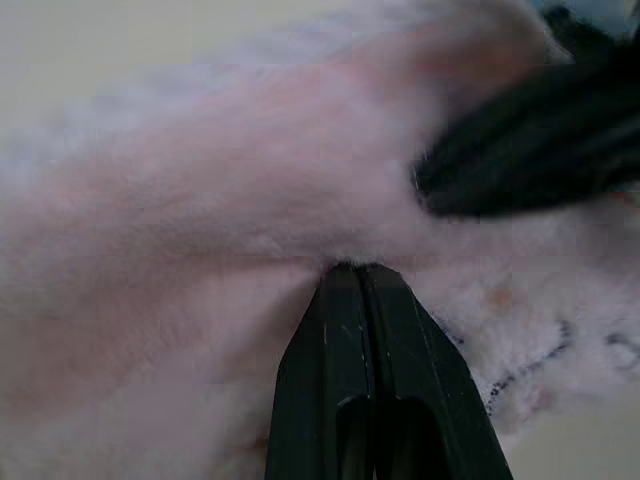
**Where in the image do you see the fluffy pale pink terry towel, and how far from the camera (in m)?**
[199, 199], 0.08 meters

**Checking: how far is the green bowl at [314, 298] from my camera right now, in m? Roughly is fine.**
no green bowl visible

